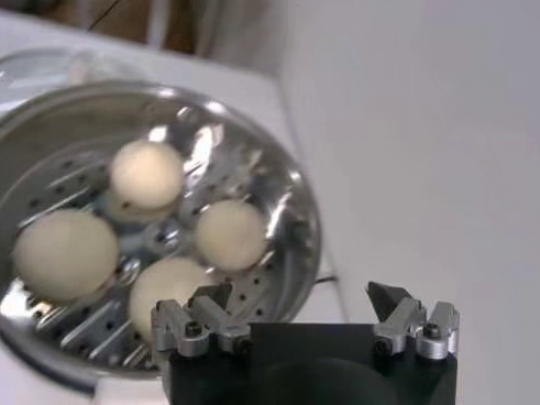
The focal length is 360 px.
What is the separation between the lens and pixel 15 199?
1.108 ft

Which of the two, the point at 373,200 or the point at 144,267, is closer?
the point at 144,267

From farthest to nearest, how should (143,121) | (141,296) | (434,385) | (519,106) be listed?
1. (143,121)
2. (519,106)
3. (141,296)
4. (434,385)

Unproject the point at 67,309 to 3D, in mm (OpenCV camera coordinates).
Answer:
(-168, 89, 304)

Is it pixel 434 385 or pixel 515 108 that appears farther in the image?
pixel 515 108

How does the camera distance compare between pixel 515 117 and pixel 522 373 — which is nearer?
pixel 522 373

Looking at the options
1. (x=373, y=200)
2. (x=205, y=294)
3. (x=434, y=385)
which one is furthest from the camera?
(x=373, y=200)

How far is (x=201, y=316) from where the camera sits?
16.7cm

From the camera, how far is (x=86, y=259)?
30.3cm

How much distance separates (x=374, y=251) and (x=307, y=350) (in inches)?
15.79

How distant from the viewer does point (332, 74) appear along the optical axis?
681mm

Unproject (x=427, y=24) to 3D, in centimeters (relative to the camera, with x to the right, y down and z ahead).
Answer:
(20.9, -23.5, 46.8)

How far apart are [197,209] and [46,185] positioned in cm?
14.9

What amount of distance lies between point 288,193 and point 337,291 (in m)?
0.272

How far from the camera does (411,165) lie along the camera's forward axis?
0.472 m

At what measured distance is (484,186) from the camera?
370 millimetres

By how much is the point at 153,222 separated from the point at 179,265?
3.12 inches

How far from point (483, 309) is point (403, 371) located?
282mm

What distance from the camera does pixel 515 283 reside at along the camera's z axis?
331 millimetres

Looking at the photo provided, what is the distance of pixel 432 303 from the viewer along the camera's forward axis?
41.3 cm

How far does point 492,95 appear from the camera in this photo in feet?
1.220

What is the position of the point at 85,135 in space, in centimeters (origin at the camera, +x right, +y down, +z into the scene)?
(-20.2, -7.3, 40.0)

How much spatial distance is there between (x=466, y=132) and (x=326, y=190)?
0.983ft
